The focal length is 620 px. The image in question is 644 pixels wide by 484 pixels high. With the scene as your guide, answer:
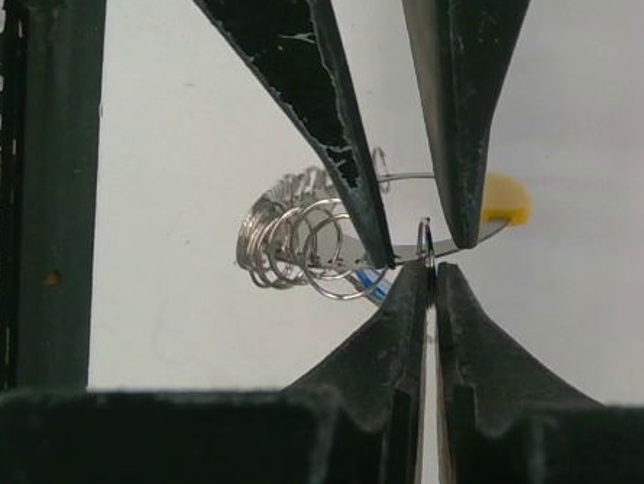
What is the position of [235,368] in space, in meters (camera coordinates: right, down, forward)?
(-0.045, 0.069, 0.361)

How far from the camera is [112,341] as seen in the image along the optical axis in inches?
13.59

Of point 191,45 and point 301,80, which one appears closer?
point 301,80

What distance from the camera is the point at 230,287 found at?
1.156 ft

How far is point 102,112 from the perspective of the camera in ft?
1.06

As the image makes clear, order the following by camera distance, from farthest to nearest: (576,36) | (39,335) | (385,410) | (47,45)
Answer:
(576,36) → (39,335) → (47,45) → (385,410)

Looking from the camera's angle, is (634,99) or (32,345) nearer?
(32,345)

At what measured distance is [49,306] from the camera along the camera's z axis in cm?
34.4

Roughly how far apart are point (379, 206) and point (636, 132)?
0.34 meters

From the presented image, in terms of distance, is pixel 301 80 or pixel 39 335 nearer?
pixel 301 80

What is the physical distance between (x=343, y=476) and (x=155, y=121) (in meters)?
0.31

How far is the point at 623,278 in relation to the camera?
1.342 ft

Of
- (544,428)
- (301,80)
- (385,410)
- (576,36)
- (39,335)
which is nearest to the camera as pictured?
(544,428)

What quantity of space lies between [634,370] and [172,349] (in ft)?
1.03

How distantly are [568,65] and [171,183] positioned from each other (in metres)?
0.25

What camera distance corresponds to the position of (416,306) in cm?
11.1

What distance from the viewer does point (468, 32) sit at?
9.6cm

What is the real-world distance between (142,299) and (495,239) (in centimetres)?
20.5

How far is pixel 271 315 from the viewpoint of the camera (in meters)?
0.36

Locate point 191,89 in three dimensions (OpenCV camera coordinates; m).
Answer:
(-0.065, -0.078, 0.330)

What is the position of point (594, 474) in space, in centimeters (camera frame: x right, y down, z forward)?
(1.4, 1.2, 3.0)

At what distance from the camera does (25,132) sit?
32.4cm

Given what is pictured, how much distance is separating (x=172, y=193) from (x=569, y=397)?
287 mm
